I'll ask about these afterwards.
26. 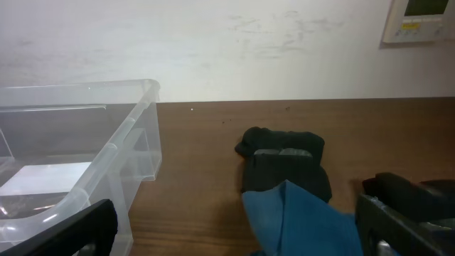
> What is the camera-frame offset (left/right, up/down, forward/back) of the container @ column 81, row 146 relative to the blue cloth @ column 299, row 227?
33.8 cm to the left, 5.1 cm up, 23.6 cm forward
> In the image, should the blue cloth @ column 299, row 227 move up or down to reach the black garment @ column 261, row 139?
up
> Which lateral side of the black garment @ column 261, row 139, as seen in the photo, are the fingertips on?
left
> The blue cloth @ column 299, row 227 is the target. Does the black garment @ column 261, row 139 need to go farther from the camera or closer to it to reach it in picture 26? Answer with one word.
closer
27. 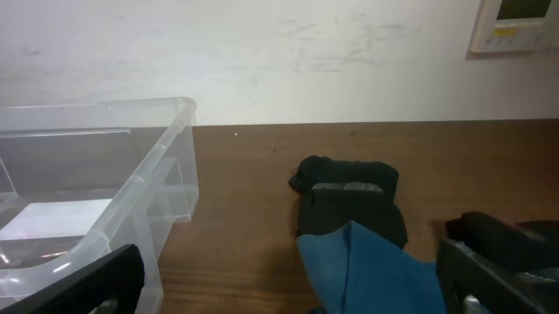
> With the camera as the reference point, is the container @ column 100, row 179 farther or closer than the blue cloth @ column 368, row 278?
farther
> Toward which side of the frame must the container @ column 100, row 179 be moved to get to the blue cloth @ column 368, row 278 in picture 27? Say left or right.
right
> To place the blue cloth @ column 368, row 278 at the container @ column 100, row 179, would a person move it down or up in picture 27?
up
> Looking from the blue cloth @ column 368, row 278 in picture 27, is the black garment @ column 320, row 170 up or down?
up
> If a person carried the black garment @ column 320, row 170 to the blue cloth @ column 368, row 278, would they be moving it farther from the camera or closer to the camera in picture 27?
closer
